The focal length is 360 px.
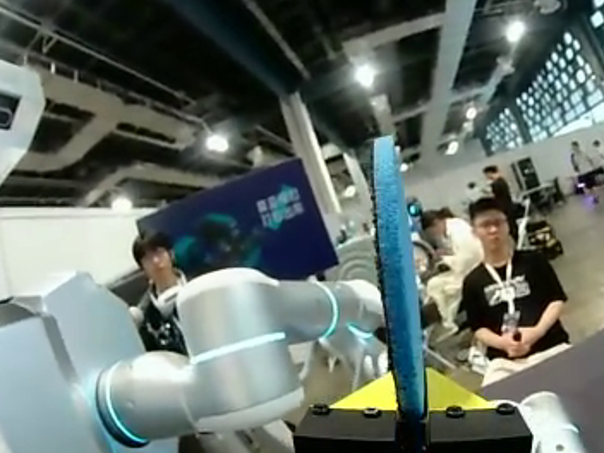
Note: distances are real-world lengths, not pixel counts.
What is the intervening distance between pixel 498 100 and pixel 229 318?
789.4cm

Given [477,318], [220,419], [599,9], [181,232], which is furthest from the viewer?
[599,9]

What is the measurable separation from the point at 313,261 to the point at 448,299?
4.631ft

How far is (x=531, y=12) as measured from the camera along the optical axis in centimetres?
495.6

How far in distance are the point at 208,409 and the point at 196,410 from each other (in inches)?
0.72

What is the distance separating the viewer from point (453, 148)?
674.3 centimetres

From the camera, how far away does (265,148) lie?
25.312 ft

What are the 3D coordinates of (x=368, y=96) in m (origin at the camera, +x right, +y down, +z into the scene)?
(1.268, -2.725, 7.174)

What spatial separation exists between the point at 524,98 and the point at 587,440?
25.766 ft

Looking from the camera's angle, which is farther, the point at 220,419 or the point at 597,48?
the point at 597,48

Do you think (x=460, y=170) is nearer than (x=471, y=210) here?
No

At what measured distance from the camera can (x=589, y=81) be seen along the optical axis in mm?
5174

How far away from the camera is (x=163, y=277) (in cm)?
165.1

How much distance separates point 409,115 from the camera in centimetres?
701.1

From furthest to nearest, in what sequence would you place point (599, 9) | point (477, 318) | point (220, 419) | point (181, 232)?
point (599, 9) > point (181, 232) > point (477, 318) > point (220, 419)

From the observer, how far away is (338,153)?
24.166ft

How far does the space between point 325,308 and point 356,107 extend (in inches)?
286.97

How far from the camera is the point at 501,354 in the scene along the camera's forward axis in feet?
4.36

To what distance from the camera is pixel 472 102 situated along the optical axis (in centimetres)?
666.8

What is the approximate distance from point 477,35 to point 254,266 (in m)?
6.71

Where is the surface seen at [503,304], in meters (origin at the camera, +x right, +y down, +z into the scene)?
(0.930, 0.374, 1.475)

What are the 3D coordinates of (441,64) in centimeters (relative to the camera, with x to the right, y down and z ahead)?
(257.8, -328.5, 628.7)
